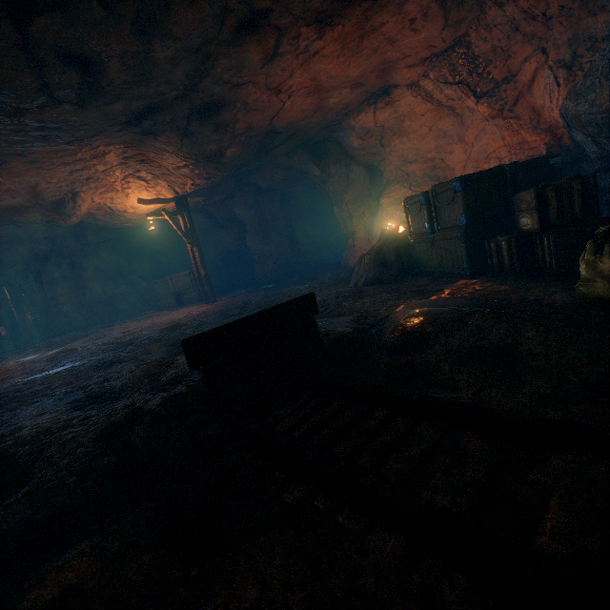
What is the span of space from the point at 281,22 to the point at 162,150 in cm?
508

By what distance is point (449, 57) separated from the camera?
23.2 feet

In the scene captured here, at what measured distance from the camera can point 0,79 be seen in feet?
14.2

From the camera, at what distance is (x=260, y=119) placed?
324 inches

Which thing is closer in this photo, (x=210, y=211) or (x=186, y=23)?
(x=186, y=23)

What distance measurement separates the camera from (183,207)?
13.1m

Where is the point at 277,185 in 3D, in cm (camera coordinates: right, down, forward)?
(-130, -572, 1459)

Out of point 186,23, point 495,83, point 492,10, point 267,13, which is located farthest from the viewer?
point 495,83

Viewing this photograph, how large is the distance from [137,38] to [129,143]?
16.9ft

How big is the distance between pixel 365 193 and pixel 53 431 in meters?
12.0

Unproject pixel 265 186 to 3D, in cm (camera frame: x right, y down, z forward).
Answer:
(-190, -571, 1468)

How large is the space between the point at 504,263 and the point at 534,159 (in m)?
2.12

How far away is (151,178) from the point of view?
35.9 ft

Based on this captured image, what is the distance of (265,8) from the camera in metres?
4.71

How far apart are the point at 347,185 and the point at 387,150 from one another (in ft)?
6.86

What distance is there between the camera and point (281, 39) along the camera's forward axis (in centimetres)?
536

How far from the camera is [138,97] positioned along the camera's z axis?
6039 mm

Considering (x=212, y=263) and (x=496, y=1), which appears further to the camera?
(x=212, y=263)

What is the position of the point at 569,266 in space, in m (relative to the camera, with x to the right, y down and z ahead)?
(3.49, -0.51, 4.02)

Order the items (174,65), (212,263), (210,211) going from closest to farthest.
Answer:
(174,65)
(210,211)
(212,263)

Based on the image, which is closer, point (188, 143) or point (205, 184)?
point (188, 143)

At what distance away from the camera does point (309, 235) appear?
19.5m

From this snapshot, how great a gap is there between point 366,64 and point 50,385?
30.3 ft
